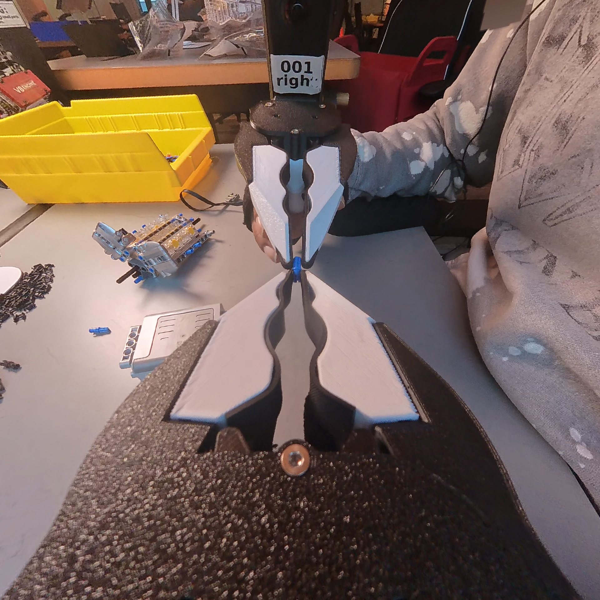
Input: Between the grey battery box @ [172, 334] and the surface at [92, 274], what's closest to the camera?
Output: The grey battery box @ [172, 334]
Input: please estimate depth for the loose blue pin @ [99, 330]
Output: 24.1 centimeters
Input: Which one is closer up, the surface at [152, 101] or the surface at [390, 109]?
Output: The surface at [152, 101]
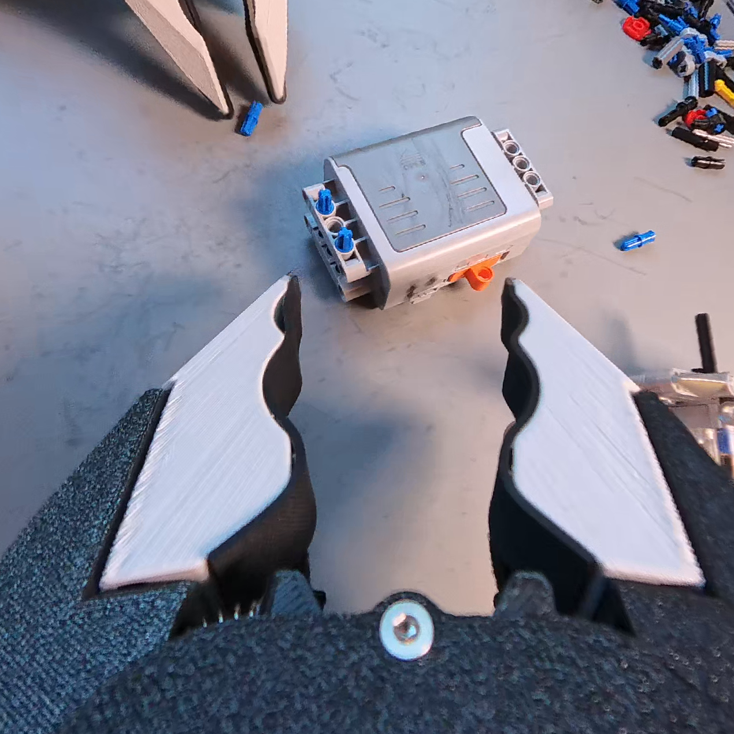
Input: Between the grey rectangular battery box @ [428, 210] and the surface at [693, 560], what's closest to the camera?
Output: The surface at [693, 560]
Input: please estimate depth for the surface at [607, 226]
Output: 20.1 centimeters
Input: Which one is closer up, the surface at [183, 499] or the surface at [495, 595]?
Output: The surface at [183, 499]
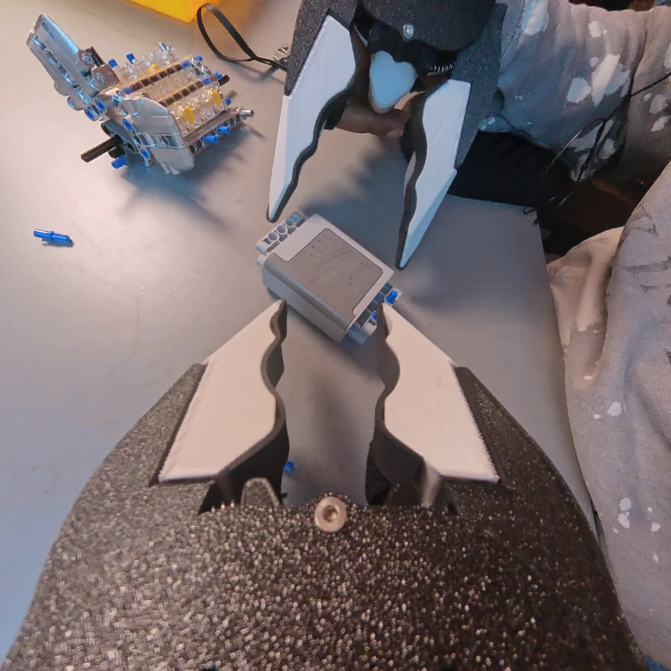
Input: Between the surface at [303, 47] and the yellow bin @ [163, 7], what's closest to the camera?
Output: The surface at [303, 47]
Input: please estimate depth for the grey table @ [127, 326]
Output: 16.2 centimeters
